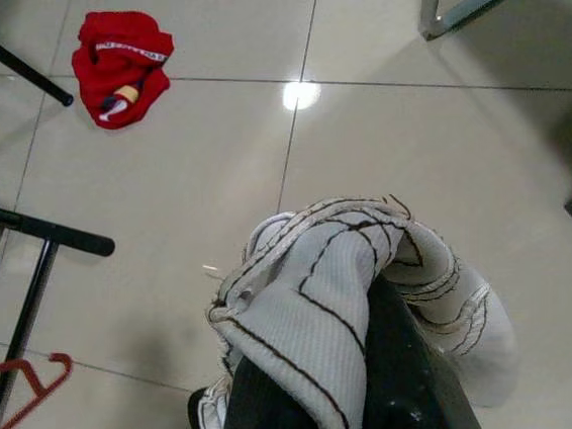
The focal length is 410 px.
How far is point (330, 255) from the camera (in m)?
0.067
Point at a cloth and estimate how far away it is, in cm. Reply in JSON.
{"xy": [123, 51], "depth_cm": 75.8}
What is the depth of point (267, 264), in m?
0.071
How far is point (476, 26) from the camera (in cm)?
65.5
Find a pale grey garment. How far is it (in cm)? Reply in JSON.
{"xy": [290, 311], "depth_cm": 5.9}
